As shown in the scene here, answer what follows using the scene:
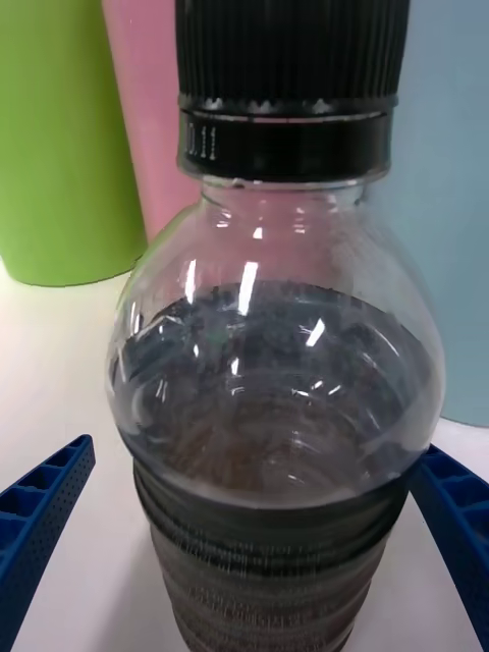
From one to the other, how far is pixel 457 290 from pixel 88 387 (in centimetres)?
21.6

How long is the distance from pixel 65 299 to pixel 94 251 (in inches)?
1.88

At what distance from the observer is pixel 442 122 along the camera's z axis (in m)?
0.160

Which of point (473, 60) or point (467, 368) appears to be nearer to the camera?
point (473, 60)

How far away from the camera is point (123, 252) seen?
362 mm

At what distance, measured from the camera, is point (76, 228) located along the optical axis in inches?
12.90

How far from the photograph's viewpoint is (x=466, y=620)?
5.84 inches

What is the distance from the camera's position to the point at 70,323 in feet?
1.021

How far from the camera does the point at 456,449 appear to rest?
20.9 cm

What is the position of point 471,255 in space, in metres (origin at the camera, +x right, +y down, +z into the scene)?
(0.101, -0.033, 0.175)

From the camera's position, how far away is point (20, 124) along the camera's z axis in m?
0.276

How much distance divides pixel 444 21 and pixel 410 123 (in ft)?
0.116

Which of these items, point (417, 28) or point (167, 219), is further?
point (167, 219)

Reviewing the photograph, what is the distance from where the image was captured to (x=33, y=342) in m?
0.293

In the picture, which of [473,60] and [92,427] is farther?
[92,427]

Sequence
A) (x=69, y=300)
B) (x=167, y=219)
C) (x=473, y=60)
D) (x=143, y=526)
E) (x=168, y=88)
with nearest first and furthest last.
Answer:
(x=473, y=60) < (x=143, y=526) < (x=168, y=88) < (x=167, y=219) < (x=69, y=300)

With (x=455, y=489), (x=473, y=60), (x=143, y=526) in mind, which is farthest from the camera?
(x=143, y=526)

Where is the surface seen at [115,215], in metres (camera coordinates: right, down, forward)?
(-0.106, -0.097, 0.341)

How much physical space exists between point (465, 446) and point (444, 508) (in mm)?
130

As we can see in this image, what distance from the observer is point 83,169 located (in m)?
0.306

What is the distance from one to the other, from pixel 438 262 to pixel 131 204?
0.260 meters

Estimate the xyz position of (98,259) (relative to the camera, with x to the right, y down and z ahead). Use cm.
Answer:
(-12.4, -6.1, 34.9)

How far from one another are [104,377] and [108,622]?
0.466ft
